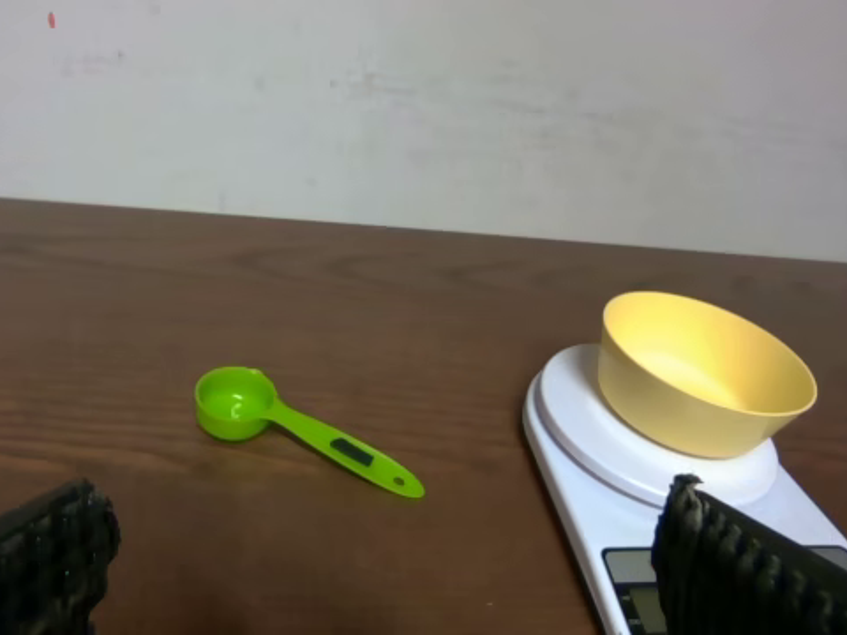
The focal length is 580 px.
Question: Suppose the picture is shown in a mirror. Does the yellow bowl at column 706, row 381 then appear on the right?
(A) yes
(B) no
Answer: (B) no

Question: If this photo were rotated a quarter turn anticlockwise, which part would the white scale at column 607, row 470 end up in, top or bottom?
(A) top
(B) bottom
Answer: (A) top

